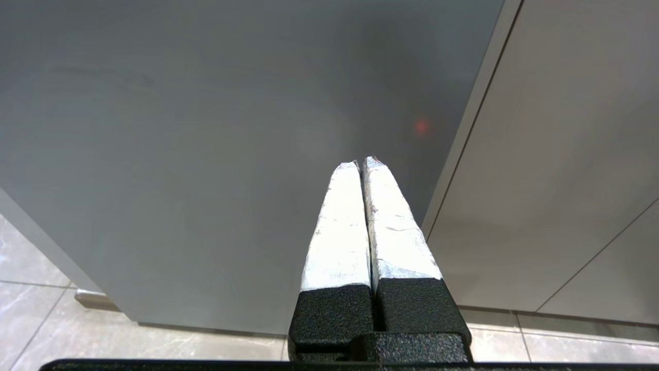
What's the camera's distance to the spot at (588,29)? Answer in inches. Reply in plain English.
The spot at (588,29) sits about 16.1 inches away.
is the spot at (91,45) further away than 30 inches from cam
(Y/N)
N
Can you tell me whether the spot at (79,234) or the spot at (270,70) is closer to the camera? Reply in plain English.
Going with the spot at (270,70).
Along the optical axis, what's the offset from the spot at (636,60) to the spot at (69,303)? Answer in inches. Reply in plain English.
20.9 inches, approximately.
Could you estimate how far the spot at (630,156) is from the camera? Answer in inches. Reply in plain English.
20.8 inches from the camera.
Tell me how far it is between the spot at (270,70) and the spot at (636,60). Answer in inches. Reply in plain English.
roughly 18.4 inches
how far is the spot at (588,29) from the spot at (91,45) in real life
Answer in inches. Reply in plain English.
I'd say 22.8 inches.
